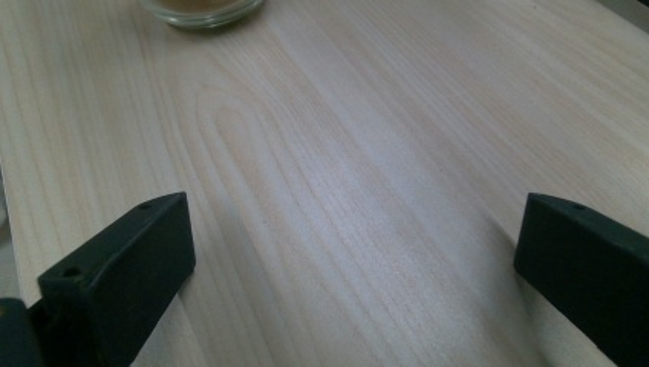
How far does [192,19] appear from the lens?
10.5 cm

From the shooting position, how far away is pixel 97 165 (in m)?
0.089

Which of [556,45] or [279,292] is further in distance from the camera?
[556,45]

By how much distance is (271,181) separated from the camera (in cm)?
8.7

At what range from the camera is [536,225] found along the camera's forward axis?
63 mm

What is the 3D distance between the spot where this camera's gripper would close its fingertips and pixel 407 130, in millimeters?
31

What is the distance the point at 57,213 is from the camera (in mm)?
83

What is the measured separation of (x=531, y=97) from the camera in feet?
0.333

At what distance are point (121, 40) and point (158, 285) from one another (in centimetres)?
9.4

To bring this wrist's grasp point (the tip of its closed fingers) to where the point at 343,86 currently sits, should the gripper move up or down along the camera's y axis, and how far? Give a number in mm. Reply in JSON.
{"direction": "up", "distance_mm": 36}

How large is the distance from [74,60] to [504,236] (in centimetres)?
13.8

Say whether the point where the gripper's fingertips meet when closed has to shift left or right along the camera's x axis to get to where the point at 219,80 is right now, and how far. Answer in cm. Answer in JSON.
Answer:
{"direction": "left", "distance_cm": 4.1}

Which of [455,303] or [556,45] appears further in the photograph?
[556,45]

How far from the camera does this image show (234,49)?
0.110 metres

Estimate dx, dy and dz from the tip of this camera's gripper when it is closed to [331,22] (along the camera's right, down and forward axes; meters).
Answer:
(-0.006, -0.063, 0.004)

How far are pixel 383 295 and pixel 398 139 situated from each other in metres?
0.043

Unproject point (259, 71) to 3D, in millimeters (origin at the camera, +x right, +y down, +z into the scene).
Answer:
(-20, -36, 105)

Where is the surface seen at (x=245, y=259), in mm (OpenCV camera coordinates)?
(-18, 18, 78)

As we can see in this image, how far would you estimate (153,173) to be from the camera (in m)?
0.088

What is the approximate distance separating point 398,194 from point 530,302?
0.038 m

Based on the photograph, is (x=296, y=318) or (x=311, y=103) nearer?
(x=296, y=318)

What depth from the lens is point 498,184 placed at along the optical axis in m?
0.088

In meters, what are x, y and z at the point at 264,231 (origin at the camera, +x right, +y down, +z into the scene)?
(-0.015, 0.012, 0.081)

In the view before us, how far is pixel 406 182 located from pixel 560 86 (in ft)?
0.206

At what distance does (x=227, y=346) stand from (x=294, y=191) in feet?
0.126
